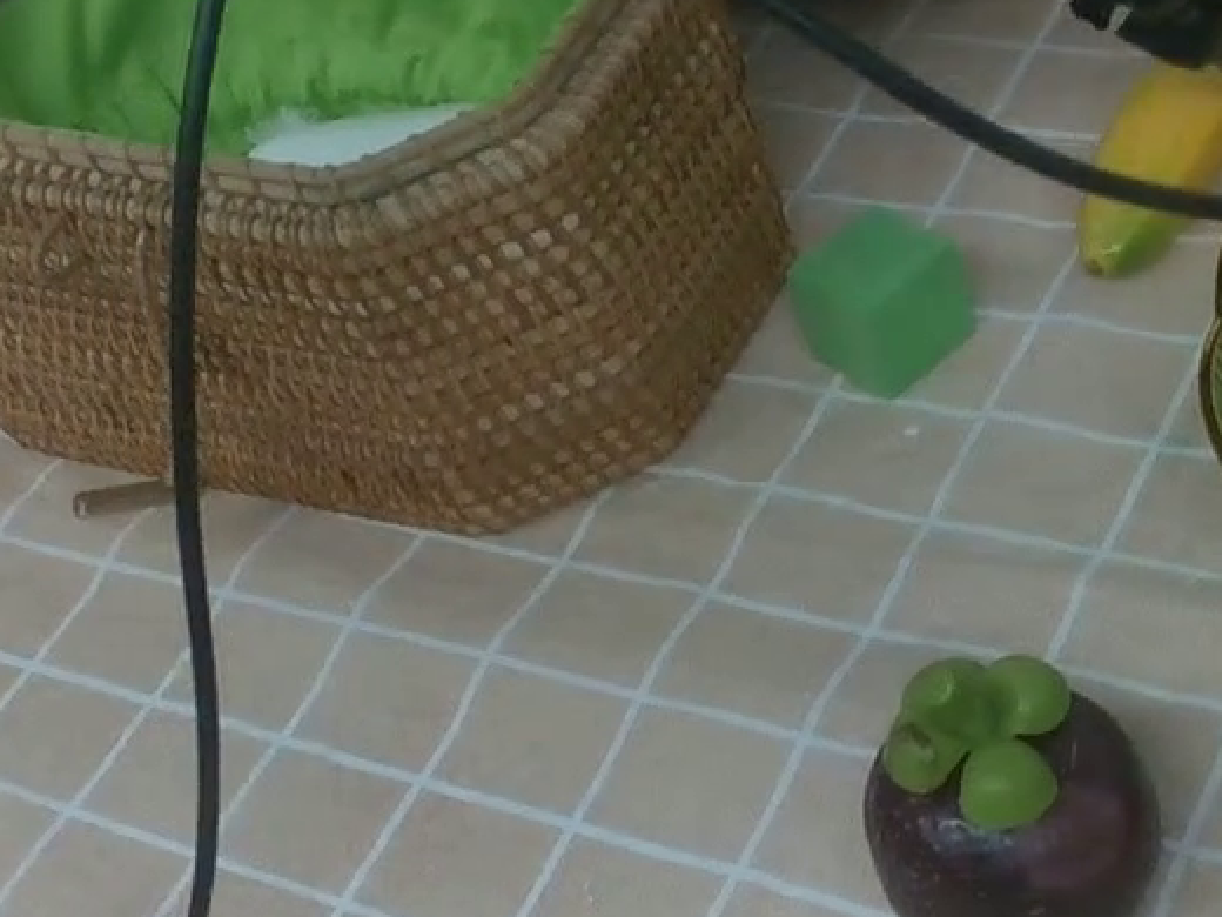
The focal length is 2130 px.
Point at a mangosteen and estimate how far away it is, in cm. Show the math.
Location: (1004, 791)
Edge pixels: (865, 812), (1157, 812)
Span in pixels = 1157 - 865 = 292 px
True span ≈ 6.1 cm
Distance = focal length * true span / span in pixels = 2130 * 6.1 / 292 = 44.5 cm
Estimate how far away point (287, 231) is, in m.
0.529
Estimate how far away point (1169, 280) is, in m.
0.604
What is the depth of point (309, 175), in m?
0.525
